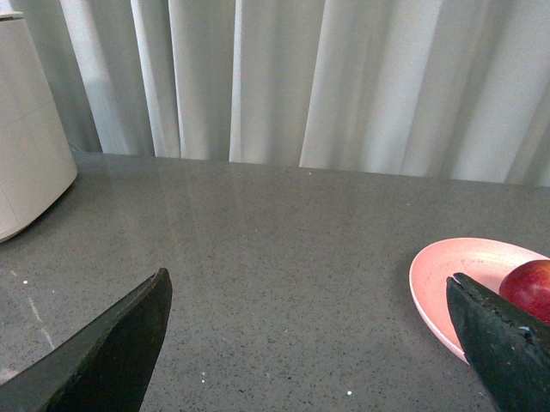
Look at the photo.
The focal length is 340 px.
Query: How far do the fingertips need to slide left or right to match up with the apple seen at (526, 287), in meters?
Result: Right by 0.252 m.
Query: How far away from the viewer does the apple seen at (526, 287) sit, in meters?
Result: ~0.351 m.
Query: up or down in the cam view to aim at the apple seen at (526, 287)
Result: Down.
